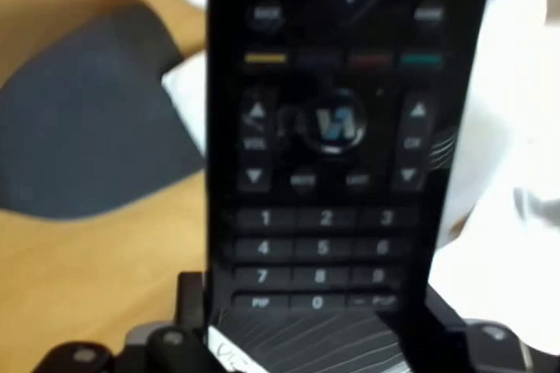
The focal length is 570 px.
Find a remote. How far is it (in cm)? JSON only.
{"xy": [343, 28], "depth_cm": 11.5}
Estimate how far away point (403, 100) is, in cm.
12.1
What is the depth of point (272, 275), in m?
0.137
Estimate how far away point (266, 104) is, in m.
0.120
